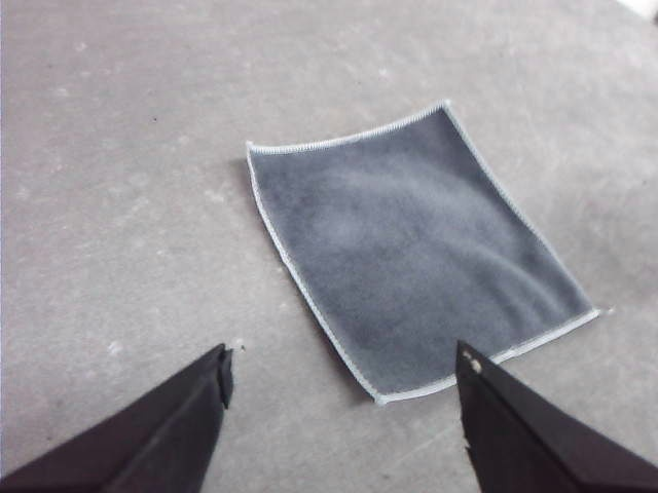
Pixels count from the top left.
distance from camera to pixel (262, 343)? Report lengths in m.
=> 0.325 m
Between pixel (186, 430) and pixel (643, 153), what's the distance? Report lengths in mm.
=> 621 mm
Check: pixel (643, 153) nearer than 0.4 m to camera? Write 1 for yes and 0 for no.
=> 0
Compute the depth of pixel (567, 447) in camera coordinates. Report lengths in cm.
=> 7.9 cm
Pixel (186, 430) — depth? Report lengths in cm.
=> 9.5 cm
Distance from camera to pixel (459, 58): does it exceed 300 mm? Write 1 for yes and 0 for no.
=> 1
